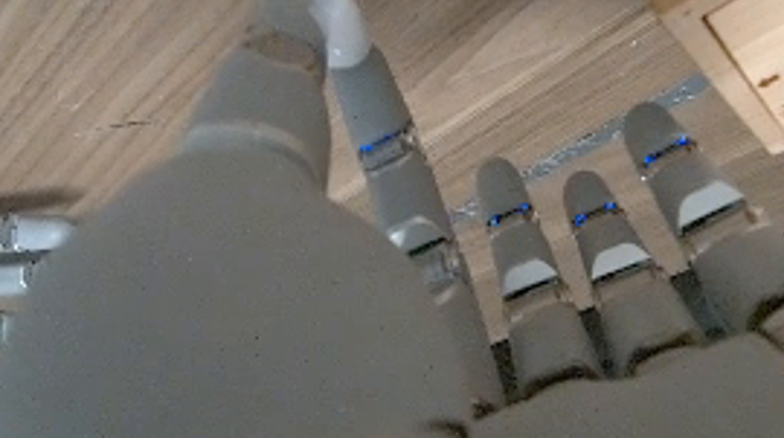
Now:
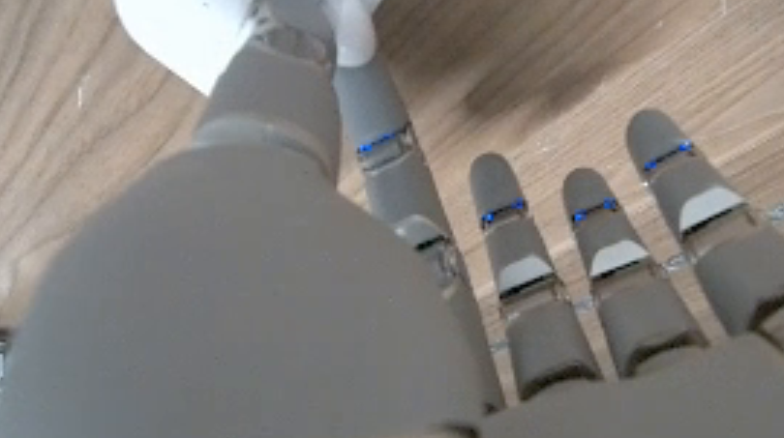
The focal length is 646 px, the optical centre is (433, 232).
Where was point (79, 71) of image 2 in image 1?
out of view
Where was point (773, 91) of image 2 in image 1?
[516, 33]
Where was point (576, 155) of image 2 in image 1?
hidden
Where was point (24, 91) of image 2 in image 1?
out of view
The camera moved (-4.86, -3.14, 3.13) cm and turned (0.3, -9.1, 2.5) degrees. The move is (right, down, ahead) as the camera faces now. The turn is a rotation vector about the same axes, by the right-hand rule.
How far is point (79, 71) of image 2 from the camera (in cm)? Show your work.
Match in image 1: out of view, so can't triangulate
Depth by eye ≈ 18.3 cm
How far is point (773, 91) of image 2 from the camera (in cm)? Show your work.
Match in image 1: (516, 33)
Lens distortion: small, but non-square pixels can throw off triangulation
Depth by eye ≈ 23.4 cm
